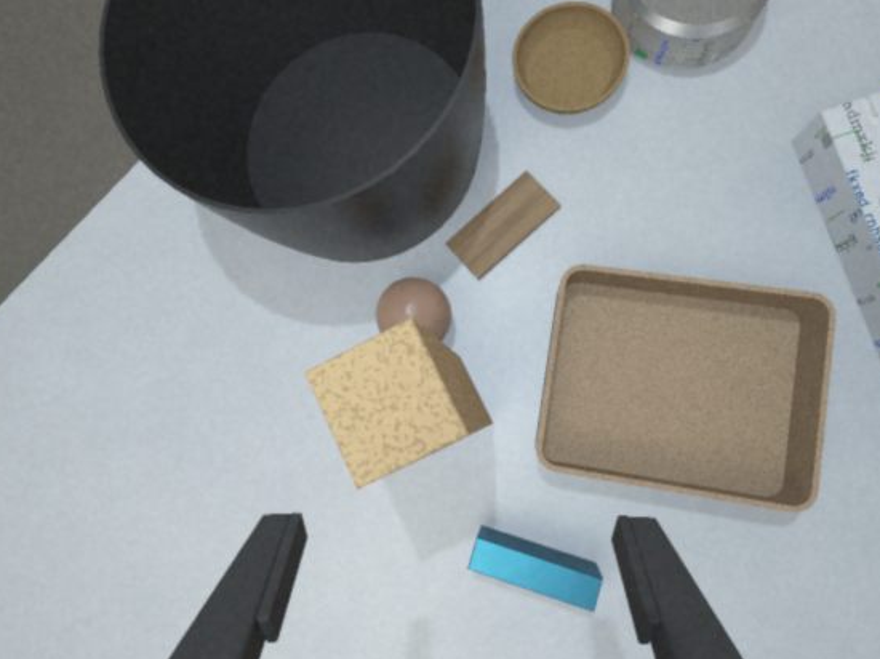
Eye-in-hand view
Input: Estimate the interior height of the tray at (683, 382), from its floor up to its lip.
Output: Roughly 3 centimeters
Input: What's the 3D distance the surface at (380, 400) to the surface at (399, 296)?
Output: Roughly 11 centimeters
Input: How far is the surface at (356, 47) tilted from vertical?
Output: Roughly 90 degrees
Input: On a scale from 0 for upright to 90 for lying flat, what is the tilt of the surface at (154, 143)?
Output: Roughly 1 degree
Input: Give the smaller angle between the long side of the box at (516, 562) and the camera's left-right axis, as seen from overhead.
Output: Roughly 17 degrees
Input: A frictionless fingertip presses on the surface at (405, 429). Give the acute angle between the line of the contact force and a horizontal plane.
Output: Roughly 90 degrees
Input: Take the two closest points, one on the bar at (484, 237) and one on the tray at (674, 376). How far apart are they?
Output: Roughly 4 centimeters
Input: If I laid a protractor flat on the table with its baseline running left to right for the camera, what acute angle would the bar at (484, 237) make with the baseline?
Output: Roughly 41 degrees
